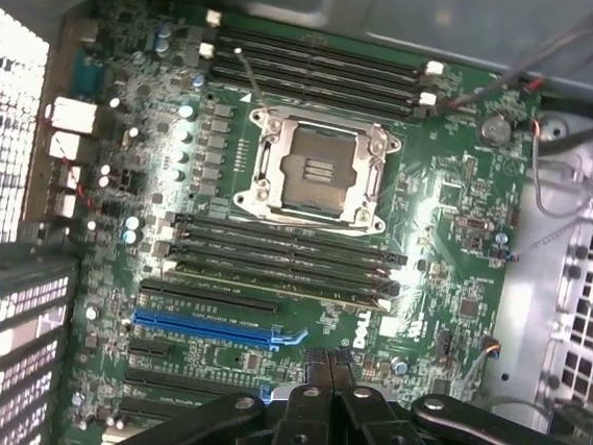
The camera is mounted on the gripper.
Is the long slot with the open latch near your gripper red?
No, that slot is blue.
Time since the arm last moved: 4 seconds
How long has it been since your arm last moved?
4 seconds
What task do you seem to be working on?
I seem to be assembling or servicing a desktop computer's motherboard.
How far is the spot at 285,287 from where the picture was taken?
27.7 centimeters, roughly.
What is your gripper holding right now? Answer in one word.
Nothing
